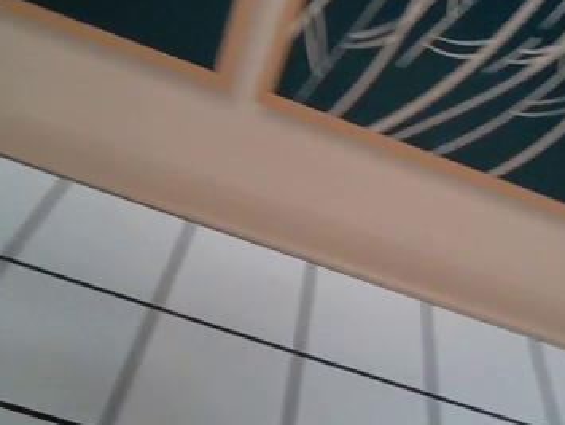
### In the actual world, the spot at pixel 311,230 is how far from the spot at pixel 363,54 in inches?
5.8 inches.

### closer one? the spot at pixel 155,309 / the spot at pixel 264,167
The spot at pixel 155,309.

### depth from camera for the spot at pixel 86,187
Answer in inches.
19.5 inches.

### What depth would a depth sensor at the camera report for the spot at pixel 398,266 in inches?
20.5 inches.

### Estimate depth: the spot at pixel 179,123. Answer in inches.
18.9 inches.

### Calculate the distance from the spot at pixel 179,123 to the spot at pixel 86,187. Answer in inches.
3.5 inches.

